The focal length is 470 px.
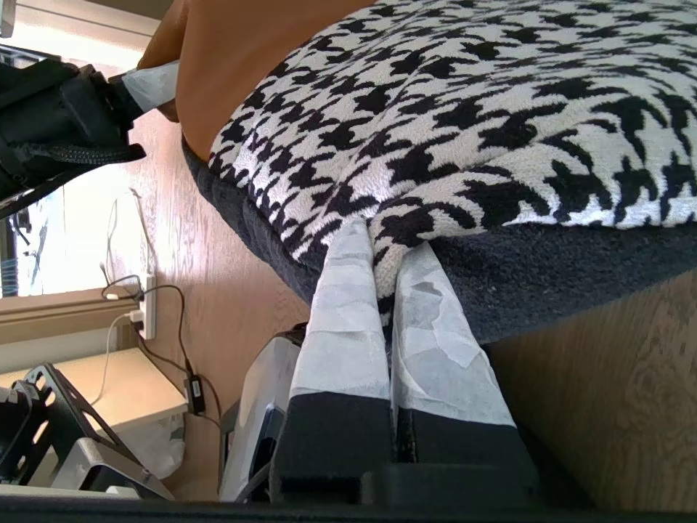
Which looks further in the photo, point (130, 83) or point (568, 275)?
point (130, 83)

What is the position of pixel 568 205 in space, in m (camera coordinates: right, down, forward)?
(0.058, -0.015, 0.126)

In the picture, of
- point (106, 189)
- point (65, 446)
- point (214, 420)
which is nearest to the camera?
point (65, 446)

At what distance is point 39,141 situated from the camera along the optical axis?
1.000 ft

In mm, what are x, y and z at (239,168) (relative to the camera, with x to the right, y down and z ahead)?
(-52, -44, 222)

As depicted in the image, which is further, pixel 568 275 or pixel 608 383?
pixel 608 383

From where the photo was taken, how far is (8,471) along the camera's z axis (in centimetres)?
61.4

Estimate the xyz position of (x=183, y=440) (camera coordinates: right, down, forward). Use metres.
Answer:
(-0.445, 0.481, 1.242)

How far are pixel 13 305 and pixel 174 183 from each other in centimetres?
55.2

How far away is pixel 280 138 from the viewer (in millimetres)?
205

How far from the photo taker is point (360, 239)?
0.126m

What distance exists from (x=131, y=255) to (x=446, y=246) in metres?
1.613

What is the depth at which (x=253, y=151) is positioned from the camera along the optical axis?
0.711ft

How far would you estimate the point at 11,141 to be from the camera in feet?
0.981

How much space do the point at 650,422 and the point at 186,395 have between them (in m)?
1.073

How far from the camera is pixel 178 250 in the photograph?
51.04 inches

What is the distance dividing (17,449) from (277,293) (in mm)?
490

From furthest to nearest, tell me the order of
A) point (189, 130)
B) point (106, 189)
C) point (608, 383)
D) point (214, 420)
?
point (106, 189) → point (214, 420) → point (608, 383) → point (189, 130)

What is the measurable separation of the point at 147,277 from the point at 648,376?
1327 mm

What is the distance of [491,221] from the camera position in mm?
124

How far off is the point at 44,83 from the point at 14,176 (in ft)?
0.221

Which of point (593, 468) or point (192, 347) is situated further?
point (192, 347)

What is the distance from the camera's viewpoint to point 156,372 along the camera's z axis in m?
1.335
